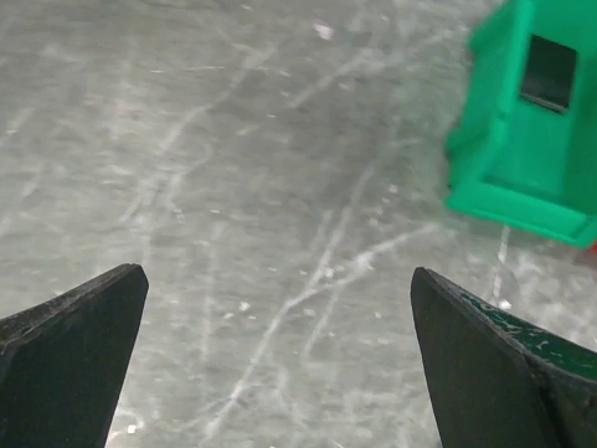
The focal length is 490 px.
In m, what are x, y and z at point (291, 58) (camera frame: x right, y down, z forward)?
(-0.006, -0.128, 0.376)

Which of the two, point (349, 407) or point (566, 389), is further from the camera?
point (349, 407)

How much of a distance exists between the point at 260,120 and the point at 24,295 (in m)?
0.206

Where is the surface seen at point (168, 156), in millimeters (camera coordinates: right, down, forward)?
(-95, -49, 353)

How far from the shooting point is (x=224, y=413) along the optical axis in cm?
34.2

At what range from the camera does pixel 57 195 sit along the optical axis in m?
0.337

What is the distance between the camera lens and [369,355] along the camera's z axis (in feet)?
1.193

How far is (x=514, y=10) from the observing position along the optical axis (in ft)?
1.098

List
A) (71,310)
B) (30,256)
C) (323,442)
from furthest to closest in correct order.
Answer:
(323,442) > (30,256) > (71,310)

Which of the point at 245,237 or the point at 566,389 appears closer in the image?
the point at 566,389

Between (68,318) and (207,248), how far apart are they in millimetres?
246

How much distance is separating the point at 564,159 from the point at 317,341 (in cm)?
25.8

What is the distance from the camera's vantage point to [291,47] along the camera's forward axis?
14.84 inches

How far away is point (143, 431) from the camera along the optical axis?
0.332m

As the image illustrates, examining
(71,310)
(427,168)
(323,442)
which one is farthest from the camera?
(427,168)

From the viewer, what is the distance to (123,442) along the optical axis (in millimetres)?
329

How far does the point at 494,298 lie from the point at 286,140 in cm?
20.6

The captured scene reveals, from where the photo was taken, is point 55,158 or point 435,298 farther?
point 55,158

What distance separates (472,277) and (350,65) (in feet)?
0.635

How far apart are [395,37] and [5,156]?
1.008 feet

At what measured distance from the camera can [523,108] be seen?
40.4 centimetres

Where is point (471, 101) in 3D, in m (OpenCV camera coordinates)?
(0.138, -0.098, 0.386)

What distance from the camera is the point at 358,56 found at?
0.386m
